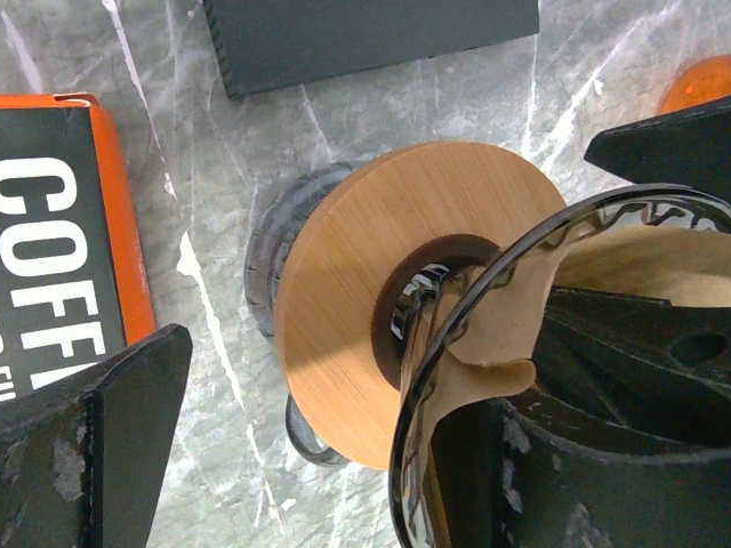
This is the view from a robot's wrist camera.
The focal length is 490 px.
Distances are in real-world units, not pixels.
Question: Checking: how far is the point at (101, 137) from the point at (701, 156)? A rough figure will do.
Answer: It's about 21 centimetres.

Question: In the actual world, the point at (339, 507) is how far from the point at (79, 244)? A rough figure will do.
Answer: Approximately 23 centimetres.

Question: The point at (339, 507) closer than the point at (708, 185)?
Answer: No

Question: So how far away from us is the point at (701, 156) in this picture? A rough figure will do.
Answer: 18 centimetres.

